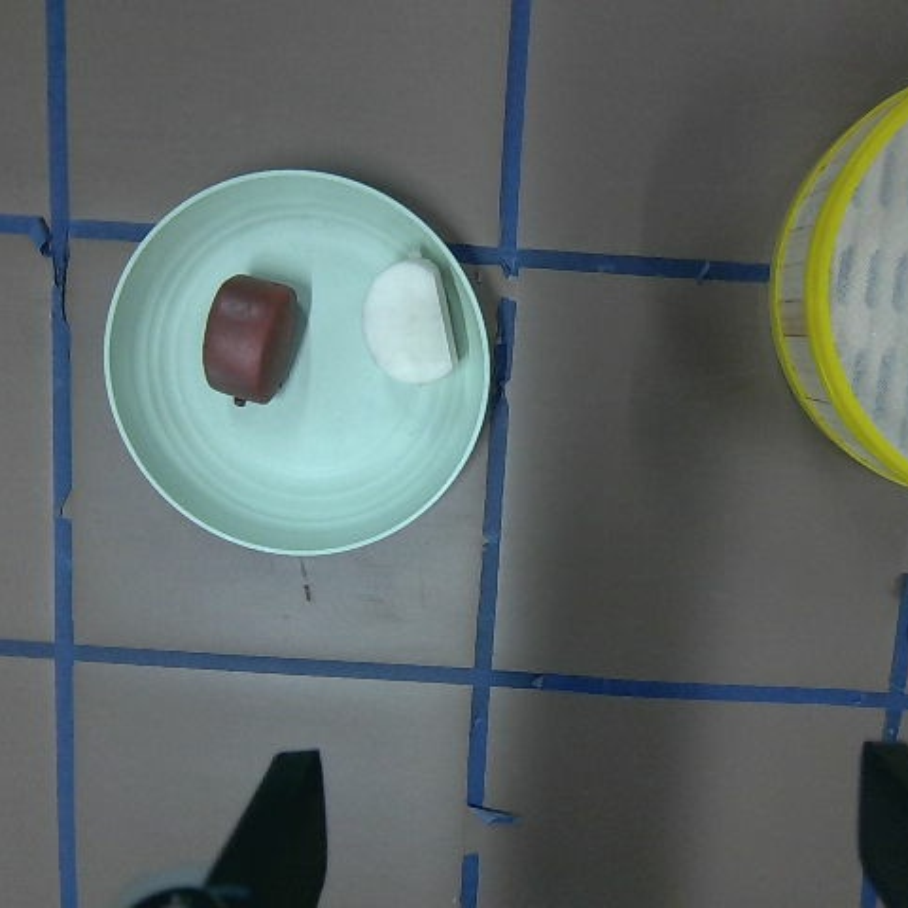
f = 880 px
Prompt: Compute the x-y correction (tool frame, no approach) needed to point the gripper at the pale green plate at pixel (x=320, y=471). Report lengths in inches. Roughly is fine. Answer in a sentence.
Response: The end effector points straight at the pale green plate after shifting 5 in left and 0 in up.

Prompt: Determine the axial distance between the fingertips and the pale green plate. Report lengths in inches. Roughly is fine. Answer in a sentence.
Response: The along-axis distance from the fingertips to the pale green plate works out to 13 in.

